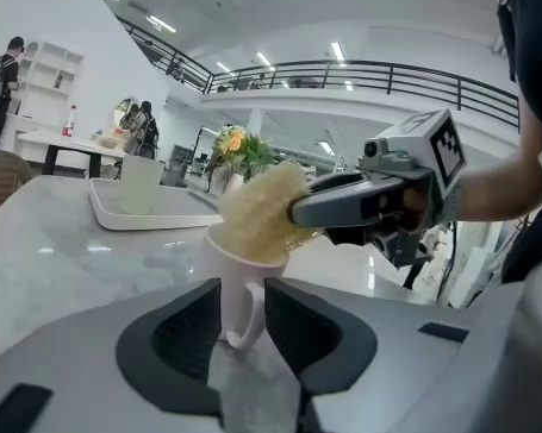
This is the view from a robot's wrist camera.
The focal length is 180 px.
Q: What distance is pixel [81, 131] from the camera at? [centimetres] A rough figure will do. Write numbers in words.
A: one hundred sixty-four centimetres
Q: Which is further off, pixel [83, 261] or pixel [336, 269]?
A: pixel [336, 269]
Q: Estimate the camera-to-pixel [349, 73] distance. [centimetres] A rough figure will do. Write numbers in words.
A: two hundred seventy-eight centimetres
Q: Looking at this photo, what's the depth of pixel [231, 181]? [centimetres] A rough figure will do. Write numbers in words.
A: sixty-four centimetres
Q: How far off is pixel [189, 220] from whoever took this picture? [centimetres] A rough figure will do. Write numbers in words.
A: thirty-six centimetres
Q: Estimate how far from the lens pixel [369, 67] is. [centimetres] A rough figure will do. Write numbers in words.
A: two hundred fifty-eight centimetres
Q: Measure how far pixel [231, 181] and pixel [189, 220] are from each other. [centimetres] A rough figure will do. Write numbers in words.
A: thirty-one centimetres
